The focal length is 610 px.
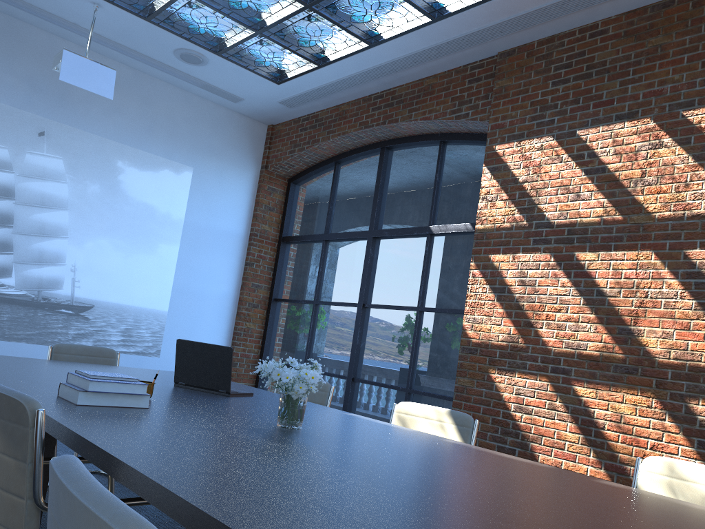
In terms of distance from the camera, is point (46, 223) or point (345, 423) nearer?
point (345, 423)

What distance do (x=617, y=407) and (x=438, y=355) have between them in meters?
2.09

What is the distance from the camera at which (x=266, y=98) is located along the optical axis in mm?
7338

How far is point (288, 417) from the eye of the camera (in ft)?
8.38

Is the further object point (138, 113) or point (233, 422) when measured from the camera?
point (138, 113)

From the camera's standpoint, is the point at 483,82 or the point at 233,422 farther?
the point at 483,82

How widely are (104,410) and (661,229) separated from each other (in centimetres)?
365

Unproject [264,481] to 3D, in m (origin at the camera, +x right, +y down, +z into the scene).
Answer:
(-0.22, 0.49, 1.56)

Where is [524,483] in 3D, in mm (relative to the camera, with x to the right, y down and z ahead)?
(588, 665, 2089)

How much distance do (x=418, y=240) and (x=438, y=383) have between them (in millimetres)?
1542

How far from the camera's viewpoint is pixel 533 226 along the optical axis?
16.1ft

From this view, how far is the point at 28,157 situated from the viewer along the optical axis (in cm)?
632

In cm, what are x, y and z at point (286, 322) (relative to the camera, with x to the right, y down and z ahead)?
(-86, 44, 796)

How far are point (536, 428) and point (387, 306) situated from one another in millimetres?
2415

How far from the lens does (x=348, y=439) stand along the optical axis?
8.17ft

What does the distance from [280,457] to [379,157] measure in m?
5.70

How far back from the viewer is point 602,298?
436cm

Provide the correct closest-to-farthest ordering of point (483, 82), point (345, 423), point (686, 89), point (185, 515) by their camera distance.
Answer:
point (185, 515)
point (345, 423)
point (686, 89)
point (483, 82)

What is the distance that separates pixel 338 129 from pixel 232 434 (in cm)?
545

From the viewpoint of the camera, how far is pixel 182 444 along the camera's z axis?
1.88 meters

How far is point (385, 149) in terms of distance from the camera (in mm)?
7027

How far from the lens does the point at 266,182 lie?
8142mm

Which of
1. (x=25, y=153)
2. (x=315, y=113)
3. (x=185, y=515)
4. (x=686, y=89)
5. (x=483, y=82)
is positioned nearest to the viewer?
(x=185, y=515)
